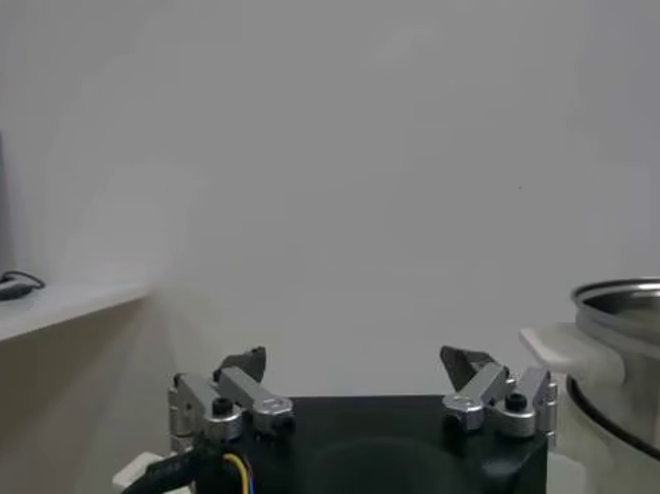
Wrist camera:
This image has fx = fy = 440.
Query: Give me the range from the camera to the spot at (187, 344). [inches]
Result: Depth: 26.2in.
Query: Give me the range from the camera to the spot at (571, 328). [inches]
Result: Depth: 12.3in.
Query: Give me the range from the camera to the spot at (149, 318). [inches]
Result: Depth: 26.4in.
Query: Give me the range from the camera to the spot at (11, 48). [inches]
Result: Depth: 26.8in.
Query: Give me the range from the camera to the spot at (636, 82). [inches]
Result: Depth: 22.1in.
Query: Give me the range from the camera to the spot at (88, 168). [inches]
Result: Depth: 26.5in.
